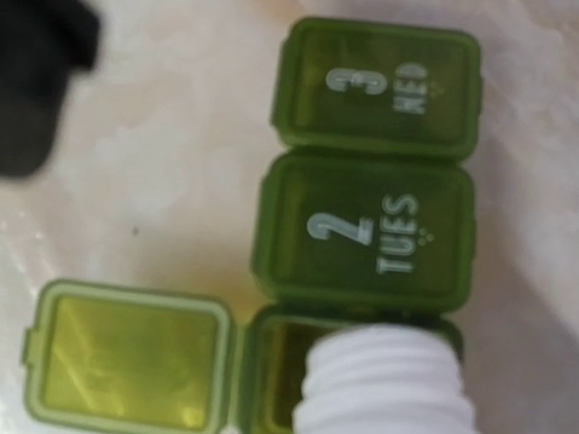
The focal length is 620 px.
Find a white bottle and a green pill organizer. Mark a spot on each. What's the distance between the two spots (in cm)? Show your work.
White bottle: at (384, 406), depth ~ 8.5 cm
Green pill organizer: at (378, 88), depth ~ 12.1 cm
Gap across the image ~ 5.0 cm
Depth gap = 12.1 - 8.5 = 3.6 cm
Straight-line distance = sqrt(gap across the image**2 + depth gap**2) = sqrt(5.0**2 + 3.6**2) = 6.2 cm
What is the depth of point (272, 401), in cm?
10.7
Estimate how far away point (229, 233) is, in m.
0.138
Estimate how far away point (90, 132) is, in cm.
14.5
